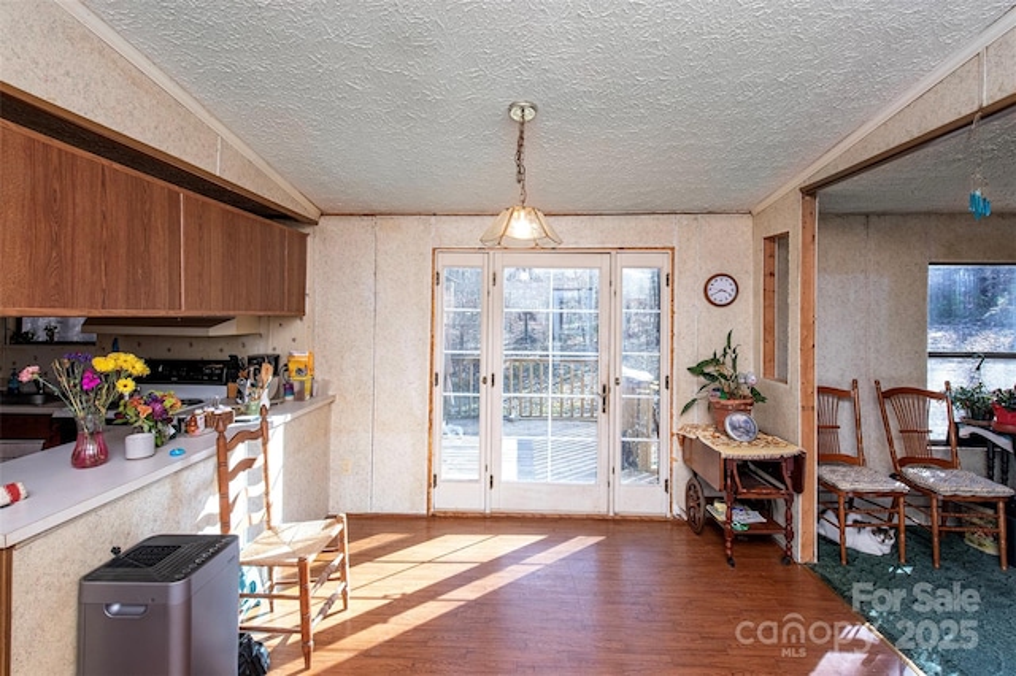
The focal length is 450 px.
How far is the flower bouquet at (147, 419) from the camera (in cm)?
205.3
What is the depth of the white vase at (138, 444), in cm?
191.8
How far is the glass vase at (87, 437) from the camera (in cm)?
180.1
